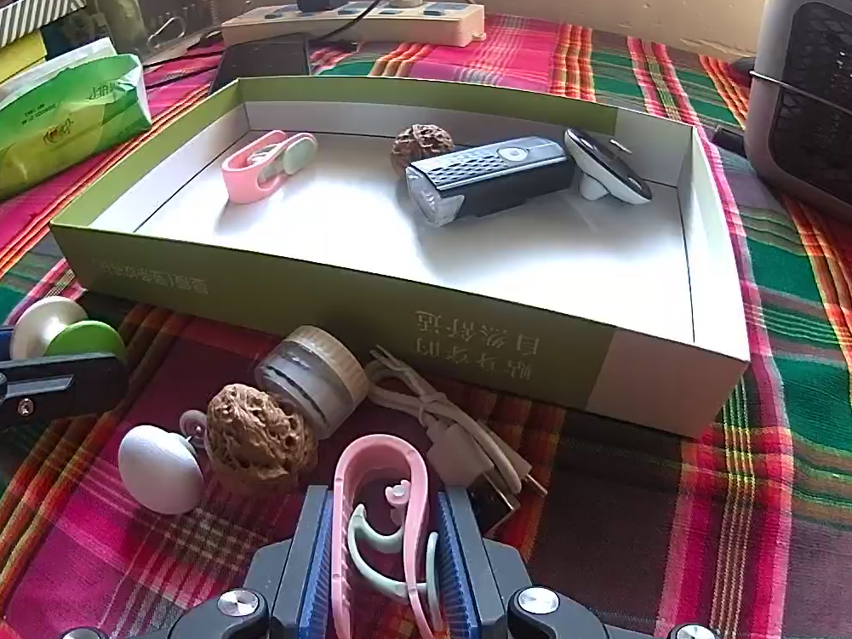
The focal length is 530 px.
Of the two upright gridlines in a rule-of-thirds overlay, which one, right or left, is closer to the walnut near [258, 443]? Answer in JSON. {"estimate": "left"}
Is the walnut closer to the image's left edge than to its right edge? Answer in JSON. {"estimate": "yes"}
